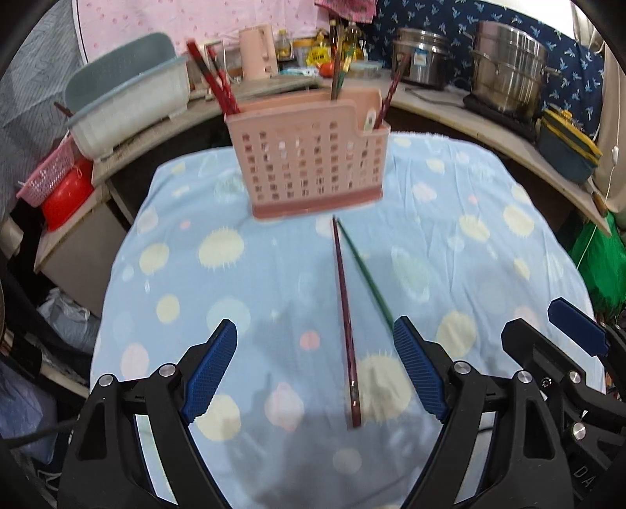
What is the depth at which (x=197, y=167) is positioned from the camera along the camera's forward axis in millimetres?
409

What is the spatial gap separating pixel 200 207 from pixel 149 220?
100 millimetres

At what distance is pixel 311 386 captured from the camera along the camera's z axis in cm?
18.7

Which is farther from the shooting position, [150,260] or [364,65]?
[364,65]

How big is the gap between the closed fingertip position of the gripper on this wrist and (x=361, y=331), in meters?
0.104

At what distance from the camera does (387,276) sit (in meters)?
0.251

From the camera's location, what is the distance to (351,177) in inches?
11.47

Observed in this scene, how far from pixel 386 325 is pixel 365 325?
0.067 ft

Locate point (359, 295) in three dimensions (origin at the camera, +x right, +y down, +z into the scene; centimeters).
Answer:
(4.6, 4.2, 23.9)

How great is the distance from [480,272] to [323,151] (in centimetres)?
23.4

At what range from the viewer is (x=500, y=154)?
1.531 ft

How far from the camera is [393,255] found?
266mm

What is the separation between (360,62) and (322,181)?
0.899 metres

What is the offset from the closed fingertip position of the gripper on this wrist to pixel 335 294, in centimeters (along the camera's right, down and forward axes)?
(2.3, 0.6, 11.2)

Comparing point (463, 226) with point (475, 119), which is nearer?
point (463, 226)

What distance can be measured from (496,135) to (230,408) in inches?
31.61

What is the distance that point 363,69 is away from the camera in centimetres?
73.7

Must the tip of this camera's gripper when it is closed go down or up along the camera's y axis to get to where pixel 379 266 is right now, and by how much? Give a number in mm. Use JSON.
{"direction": "up", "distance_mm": 22}

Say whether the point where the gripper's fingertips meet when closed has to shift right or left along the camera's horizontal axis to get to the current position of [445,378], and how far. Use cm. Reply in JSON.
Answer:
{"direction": "right", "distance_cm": 4.6}

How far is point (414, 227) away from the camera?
289 mm

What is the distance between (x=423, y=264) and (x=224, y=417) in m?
0.260

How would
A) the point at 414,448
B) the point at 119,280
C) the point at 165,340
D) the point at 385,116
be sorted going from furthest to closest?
the point at 385,116, the point at 119,280, the point at 165,340, the point at 414,448

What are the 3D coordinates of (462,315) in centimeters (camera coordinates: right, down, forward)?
(15.6, 6.4, 21.2)

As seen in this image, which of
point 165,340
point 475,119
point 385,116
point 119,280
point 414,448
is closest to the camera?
point 414,448

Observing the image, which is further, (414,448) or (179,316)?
(179,316)

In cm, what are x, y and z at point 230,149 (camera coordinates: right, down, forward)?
(-17.1, -21.4, 44.0)

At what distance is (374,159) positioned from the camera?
0.915 feet
